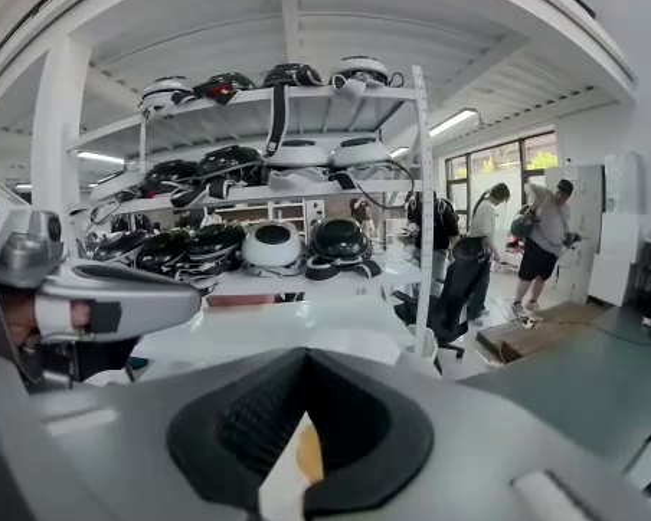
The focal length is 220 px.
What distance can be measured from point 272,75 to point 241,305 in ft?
4.95

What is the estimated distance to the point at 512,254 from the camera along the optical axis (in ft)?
10.92

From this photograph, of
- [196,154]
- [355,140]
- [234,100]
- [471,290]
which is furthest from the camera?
[471,290]

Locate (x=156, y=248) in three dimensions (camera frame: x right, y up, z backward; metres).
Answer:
(-0.910, 0.054, -0.979)

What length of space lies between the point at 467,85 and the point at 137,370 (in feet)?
14.50

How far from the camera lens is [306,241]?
1249 millimetres

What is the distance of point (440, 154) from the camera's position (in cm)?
470.8

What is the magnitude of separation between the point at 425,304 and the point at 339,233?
1.805ft

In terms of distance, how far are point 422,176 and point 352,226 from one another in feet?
1.37

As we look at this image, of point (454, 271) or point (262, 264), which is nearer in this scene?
point (262, 264)

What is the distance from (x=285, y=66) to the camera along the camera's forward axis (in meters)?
0.74

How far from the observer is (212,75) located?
1637mm

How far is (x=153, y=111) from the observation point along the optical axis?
1.981 ft

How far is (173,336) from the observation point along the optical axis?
1.16 m

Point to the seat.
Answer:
(283, 485)

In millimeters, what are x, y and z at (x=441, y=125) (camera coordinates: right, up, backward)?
(1760, 1963, -2712)

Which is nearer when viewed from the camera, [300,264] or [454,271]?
[300,264]

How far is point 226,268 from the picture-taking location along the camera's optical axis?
1074mm
